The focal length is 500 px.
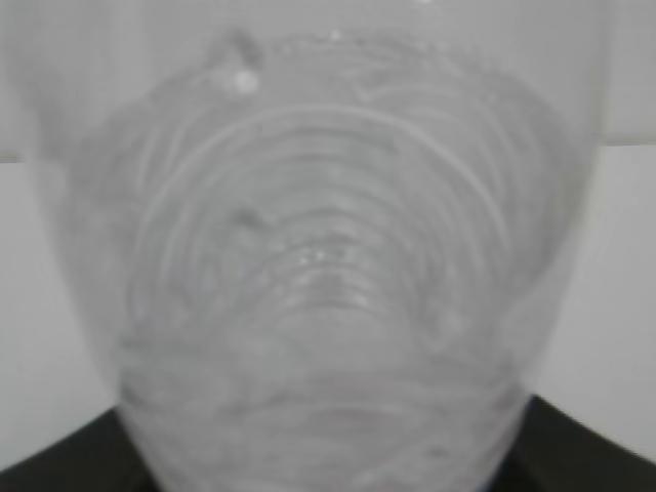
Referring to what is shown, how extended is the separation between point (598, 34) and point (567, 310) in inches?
8.49

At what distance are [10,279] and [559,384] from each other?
1.162 ft

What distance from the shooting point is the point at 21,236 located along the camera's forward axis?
39.2cm

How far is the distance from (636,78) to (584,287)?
0.659 feet

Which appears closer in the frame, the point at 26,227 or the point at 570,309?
the point at 570,309

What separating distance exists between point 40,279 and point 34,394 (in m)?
0.101

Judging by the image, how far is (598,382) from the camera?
0.250 m

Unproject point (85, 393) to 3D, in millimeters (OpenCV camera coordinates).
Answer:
(-132, 89, 274)

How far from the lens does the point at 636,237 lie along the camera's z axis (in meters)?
0.329

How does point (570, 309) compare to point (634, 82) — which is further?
point (634, 82)

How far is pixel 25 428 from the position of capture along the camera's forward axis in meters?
0.259

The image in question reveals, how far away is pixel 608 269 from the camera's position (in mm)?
310

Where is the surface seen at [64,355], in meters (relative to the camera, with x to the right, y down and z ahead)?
(-0.155, 0.074, 0.296)

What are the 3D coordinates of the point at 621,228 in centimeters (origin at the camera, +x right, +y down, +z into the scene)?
(19.4, 0.0, 33.8)

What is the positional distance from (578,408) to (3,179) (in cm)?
48.9

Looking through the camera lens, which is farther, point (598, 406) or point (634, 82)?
point (634, 82)

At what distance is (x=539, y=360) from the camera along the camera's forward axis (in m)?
0.271

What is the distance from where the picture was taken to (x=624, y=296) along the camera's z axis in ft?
0.957

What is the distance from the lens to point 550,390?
25.0cm

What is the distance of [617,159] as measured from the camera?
0.403 m

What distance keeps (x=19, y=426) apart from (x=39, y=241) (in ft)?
0.545
